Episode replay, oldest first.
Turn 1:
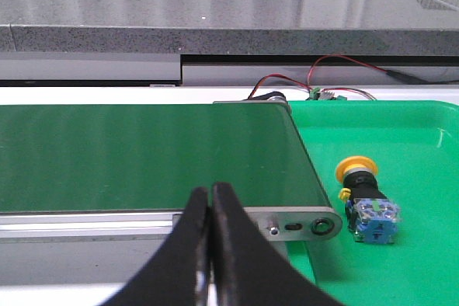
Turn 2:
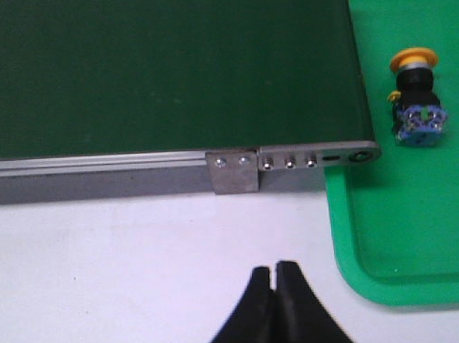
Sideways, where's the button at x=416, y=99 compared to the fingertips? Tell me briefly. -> Should be 4.2 in to the right.
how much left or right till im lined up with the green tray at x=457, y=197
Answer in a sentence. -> That's 5.5 in to the right.
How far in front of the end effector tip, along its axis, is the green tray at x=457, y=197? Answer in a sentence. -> I'd say 8.8 in.
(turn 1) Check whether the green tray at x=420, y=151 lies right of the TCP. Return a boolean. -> true
